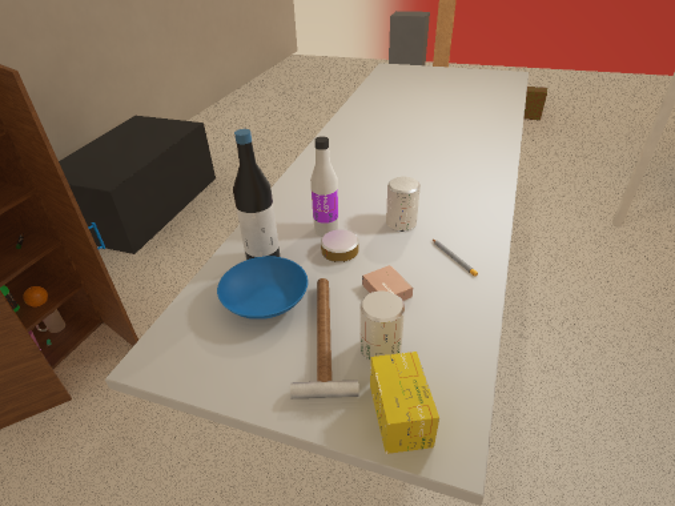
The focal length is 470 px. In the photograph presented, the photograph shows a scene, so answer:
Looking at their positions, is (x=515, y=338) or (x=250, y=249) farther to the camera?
(x=515, y=338)

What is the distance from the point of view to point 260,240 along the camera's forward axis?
3.192 ft

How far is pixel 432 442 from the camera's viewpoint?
0.674 m

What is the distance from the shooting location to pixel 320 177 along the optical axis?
102.9 cm

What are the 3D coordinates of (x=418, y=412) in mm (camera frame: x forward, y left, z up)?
(644, -113, -221)

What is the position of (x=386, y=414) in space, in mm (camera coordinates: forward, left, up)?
(642, -68, -224)

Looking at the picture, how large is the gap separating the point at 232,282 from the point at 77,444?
1.136 meters

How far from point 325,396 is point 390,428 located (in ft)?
0.470

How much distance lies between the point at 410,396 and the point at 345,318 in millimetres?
263

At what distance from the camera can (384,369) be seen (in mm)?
704

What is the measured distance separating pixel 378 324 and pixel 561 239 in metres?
2.062

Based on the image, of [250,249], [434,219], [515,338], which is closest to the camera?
[250,249]

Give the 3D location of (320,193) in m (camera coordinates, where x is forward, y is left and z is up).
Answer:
(1.047, 0.039, 0.131)

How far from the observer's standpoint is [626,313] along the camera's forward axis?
204.3cm

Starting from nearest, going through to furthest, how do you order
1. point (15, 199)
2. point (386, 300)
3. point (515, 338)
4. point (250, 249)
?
point (386, 300) → point (250, 249) → point (15, 199) → point (515, 338)

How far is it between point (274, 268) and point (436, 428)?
48.7 cm

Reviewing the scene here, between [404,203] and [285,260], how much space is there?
303 mm

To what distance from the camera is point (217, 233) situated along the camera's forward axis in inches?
103.06

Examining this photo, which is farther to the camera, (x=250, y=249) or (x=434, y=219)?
(x=434, y=219)

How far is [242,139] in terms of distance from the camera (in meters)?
0.862

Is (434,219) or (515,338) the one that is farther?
(515,338)

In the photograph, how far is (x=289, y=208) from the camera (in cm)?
122.4

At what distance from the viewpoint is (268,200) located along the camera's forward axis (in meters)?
0.936
